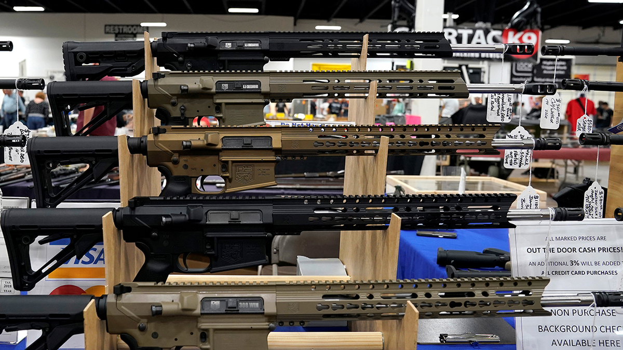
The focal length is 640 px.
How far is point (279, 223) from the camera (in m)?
1.072
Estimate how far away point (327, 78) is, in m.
1.183
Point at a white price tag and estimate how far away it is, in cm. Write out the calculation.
Position in the image: (517, 154)
Endpoints: (516, 168), (520, 126)
Apparent span = √((520 - 516)² + (168 - 126)²) = 42 px
True span ≈ 8.6 cm
Distance from the camera = focal length · true span / apparent span = 640 · 8.6 / 42 = 131.0 cm
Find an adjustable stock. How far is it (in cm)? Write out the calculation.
Position in the image: (68, 156)
Endpoints: (32, 177), (117, 146)
Apparent span = √((117 - 32)² + (177 - 146)²) = 90 px
True span ≈ 15.6 cm
Distance from the camera = focal length · true span / apparent span = 640 · 15.6 / 90 = 110.9 cm
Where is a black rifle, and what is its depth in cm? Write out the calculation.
Position in the image: (246, 50)
Endpoints: (63, 58), (530, 46)
Apparent span = √((530 - 63)² + (58 - 46)²) = 467 px
True span ≈ 89.9 cm
Distance from the camera = focal length · true span / apparent span = 640 · 89.9 / 467 = 123.2 cm
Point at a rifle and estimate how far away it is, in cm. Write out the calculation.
Position in the image: (248, 151)
Endpoints: (31, 166), (558, 139)
Apparent span = √((558 - 31)² + (166 - 139)²) = 528 px
True span ≈ 95.5 cm
Distance from the camera = focal length · true span / apparent span = 640 · 95.5 / 528 = 115.8 cm
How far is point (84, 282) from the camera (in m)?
1.161
